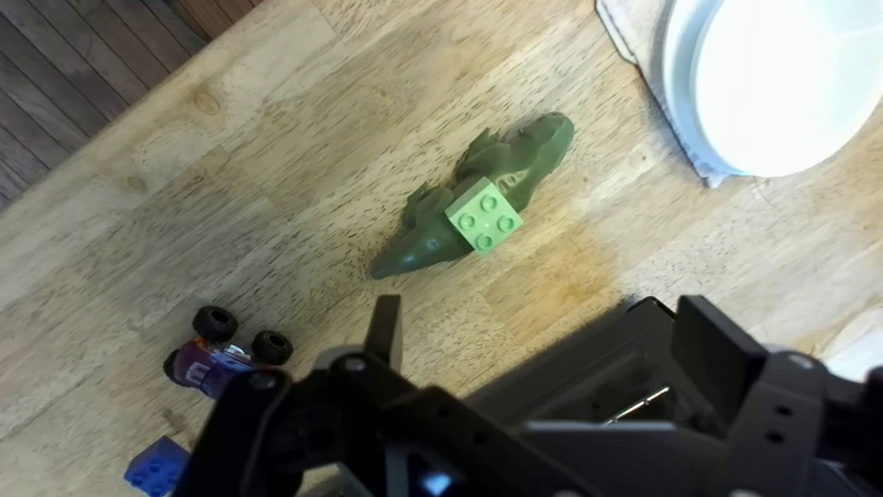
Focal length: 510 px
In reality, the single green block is 0.032 meters wide.
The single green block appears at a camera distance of 0.288 meters.
